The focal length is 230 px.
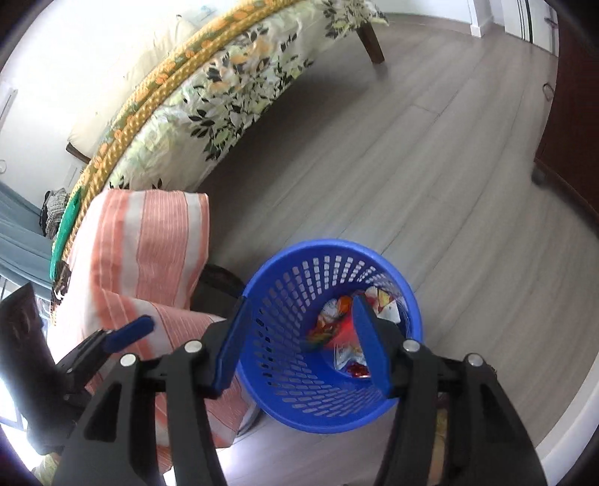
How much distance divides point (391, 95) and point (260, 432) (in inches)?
46.24

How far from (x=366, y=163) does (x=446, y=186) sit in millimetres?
239

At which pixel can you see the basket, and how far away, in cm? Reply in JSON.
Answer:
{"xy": [285, 299], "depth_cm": 39.9}

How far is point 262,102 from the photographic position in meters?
0.59

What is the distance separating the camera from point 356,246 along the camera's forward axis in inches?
10.76

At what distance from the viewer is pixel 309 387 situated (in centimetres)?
34.6

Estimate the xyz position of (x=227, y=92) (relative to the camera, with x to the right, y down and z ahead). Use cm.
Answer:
(-20.0, -43.1, 51.4)

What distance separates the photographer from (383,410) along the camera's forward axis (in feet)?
0.64

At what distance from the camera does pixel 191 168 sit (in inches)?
23.15

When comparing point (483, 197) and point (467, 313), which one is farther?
point (483, 197)

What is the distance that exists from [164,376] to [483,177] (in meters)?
0.68

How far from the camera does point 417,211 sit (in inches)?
19.76

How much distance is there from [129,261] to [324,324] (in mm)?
385

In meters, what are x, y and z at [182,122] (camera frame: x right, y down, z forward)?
(-0.314, -0.334, 0.494)

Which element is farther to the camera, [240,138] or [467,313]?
[240,138]

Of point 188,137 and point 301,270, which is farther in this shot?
point 188,137

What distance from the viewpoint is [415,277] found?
45.6 centimetres

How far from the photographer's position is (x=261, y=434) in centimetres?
47.8
